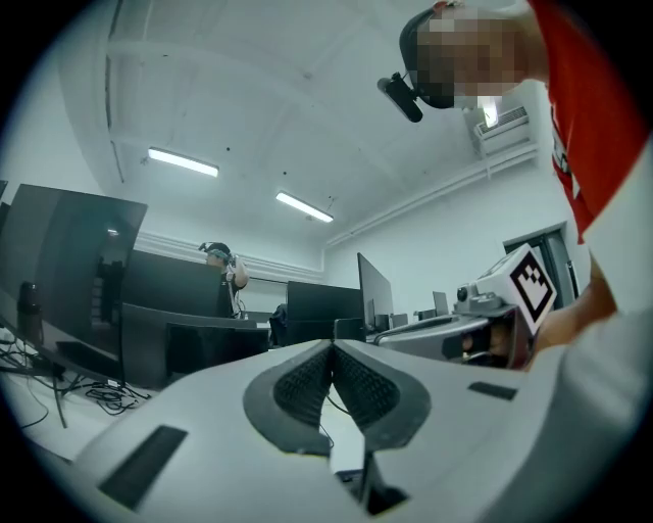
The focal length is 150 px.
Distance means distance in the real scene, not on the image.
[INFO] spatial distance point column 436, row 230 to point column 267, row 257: 3.54 meters
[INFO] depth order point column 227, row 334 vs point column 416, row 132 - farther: point column 416, row 132
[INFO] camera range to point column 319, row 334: 0.84 meters
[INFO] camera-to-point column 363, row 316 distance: 0.41 meters
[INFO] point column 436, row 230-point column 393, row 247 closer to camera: point column 436, row 230
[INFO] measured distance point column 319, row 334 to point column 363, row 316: 0.52 meters
